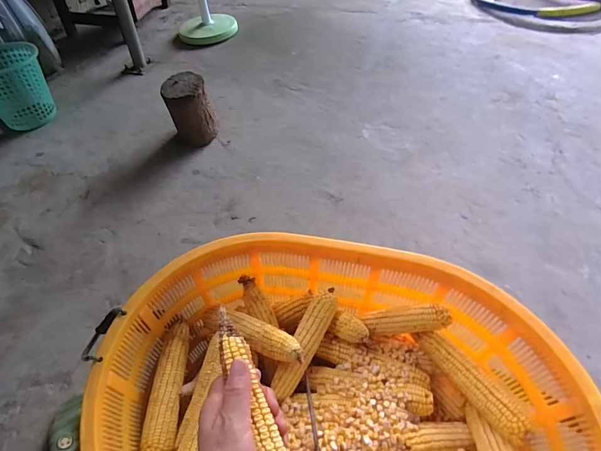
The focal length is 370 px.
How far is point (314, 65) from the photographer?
1.773 meters

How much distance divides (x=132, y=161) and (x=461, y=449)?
1.242 meters

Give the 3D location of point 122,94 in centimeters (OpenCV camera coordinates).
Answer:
(-81.8, -60.0, 159.3)

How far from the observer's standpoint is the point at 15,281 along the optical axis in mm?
933

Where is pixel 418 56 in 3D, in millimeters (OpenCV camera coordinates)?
(555, -813, 1831)

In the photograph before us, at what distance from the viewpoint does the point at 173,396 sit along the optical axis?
54.3cm

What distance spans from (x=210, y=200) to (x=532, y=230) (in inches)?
36.83

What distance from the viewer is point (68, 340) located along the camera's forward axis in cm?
82.8

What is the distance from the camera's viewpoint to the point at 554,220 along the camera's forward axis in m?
1.134

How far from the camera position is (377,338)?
0.689 metres

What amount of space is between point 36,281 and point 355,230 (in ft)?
2.936

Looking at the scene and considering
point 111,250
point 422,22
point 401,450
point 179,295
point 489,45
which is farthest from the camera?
point 422,22

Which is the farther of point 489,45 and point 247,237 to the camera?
point 489,45

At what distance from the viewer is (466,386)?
0.588 m

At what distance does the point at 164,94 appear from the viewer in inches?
46.67

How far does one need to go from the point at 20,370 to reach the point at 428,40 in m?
2.143

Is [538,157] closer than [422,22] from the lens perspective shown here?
Yes

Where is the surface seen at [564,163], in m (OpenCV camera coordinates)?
(0.859, -0.204, 1.309)

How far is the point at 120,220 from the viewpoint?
1075 millimetres

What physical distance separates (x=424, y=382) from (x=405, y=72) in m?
1.461

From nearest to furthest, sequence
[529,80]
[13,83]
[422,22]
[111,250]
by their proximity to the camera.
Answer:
[111,250]
[13,83]
[529,80]
[422,22]

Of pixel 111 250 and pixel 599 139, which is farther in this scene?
pixel 599 139

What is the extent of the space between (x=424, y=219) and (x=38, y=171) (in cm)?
131.0
